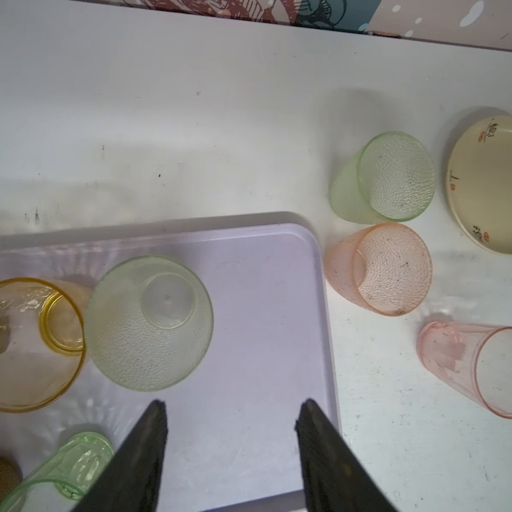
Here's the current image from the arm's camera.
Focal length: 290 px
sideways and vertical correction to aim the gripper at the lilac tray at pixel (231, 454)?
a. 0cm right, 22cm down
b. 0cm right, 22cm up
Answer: a.
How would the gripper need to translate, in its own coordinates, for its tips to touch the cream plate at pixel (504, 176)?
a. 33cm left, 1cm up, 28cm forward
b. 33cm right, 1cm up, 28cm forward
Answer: b.
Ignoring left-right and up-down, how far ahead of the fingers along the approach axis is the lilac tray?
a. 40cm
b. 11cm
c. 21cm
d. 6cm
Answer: b.
